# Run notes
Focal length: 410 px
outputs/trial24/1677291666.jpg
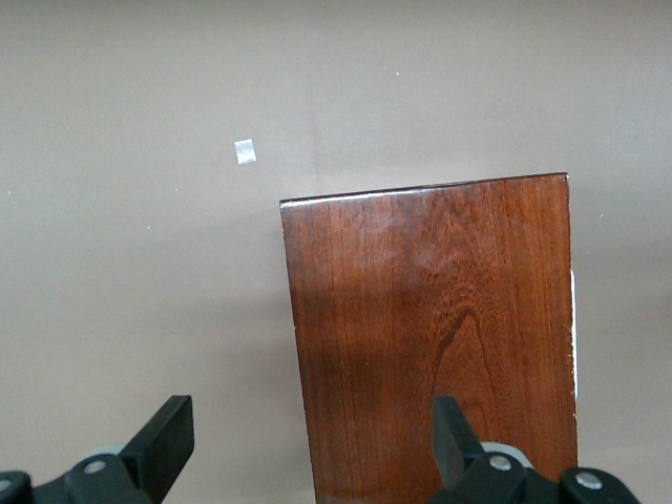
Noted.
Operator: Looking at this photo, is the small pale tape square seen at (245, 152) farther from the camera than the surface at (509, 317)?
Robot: Yes.
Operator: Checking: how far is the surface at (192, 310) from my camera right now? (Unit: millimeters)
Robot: 566
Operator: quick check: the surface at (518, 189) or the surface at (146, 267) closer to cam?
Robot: surface at (518, 189)
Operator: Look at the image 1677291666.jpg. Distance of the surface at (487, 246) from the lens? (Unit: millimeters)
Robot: 361
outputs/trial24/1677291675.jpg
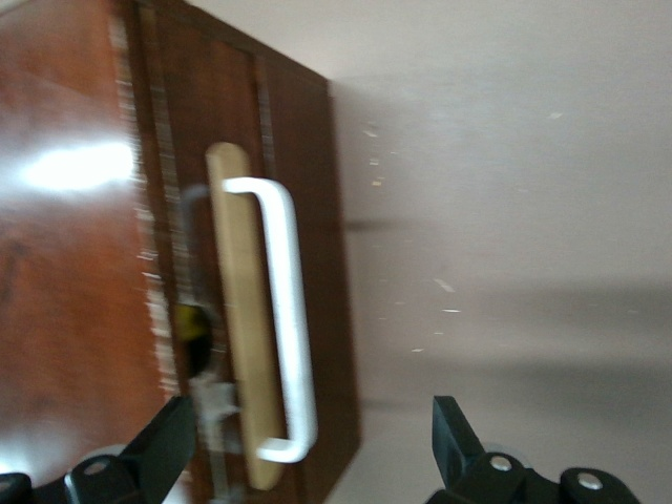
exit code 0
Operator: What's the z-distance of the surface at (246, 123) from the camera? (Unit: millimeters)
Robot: 233
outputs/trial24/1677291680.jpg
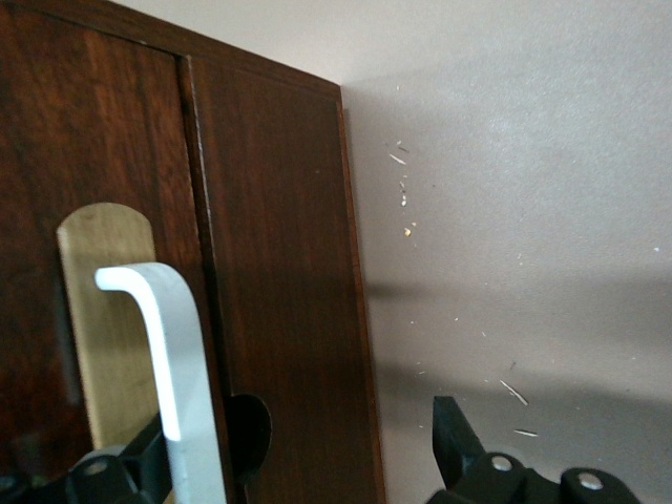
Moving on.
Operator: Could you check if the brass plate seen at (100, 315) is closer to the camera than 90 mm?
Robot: No.
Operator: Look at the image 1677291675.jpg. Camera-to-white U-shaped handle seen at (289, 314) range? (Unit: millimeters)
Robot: 211
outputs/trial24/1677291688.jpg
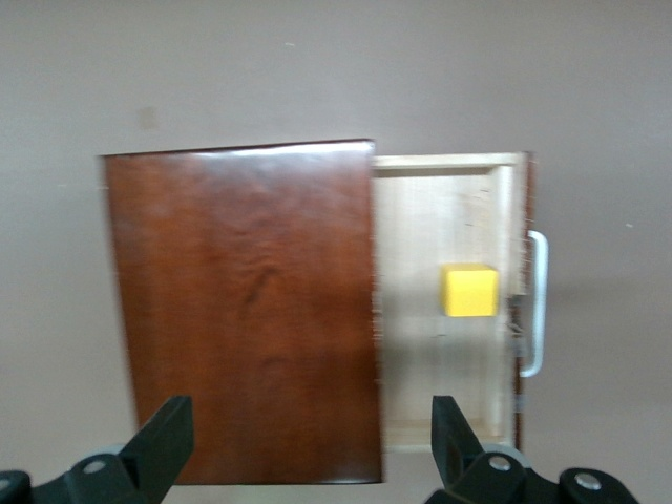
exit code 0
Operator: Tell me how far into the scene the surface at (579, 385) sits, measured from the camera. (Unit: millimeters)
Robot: 597
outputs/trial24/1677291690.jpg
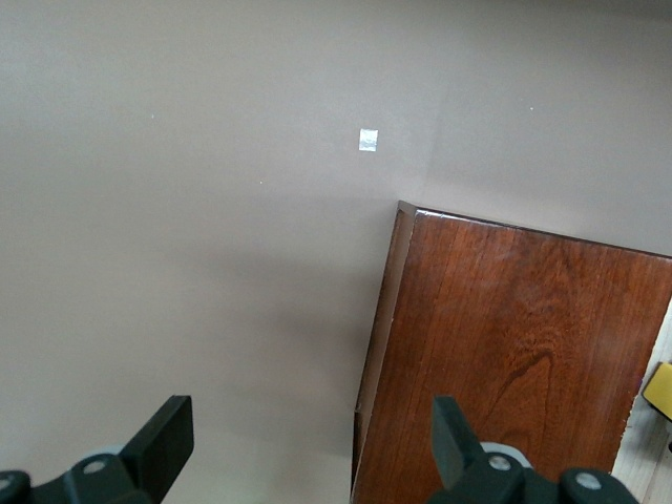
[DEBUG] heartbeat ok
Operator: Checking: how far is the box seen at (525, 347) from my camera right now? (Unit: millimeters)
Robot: 399
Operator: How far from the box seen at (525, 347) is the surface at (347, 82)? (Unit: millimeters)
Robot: 409
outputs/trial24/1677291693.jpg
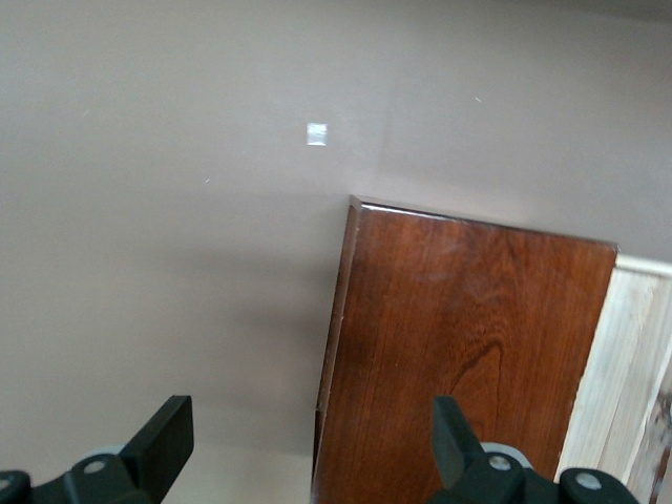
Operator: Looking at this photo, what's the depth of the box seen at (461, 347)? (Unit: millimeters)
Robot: 403
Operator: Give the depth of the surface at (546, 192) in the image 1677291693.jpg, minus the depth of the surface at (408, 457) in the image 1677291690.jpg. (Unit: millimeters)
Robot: 165
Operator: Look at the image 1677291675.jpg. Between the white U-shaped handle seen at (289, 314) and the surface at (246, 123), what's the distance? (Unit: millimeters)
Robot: 112
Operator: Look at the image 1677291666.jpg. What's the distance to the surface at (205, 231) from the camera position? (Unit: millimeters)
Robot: 554
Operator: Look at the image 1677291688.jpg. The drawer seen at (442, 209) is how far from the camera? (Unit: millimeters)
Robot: 457
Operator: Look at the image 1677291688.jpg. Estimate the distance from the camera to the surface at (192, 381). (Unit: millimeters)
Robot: 408
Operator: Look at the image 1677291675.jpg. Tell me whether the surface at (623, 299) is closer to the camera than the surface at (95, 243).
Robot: No.
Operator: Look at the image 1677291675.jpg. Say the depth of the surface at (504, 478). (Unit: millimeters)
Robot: 99
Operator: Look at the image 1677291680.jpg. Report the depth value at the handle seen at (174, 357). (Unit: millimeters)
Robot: 117
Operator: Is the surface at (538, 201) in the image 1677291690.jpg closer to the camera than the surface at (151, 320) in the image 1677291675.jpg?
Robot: No.
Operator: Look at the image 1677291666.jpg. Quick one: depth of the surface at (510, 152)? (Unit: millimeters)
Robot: 562
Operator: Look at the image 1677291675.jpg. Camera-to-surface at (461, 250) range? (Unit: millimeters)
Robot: 330
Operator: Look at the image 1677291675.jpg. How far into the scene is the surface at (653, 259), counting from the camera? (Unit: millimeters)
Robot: 277
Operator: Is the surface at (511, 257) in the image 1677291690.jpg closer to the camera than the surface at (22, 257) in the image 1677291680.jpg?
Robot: No.
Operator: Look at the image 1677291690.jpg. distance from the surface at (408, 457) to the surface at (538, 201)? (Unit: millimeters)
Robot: 391
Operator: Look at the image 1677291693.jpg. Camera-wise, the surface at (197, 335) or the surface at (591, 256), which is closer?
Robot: surface at (591, 256)
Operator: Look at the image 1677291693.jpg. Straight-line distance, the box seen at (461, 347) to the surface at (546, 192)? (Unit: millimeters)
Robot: 317
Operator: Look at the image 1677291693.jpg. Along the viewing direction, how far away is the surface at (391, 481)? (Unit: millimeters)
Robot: 428
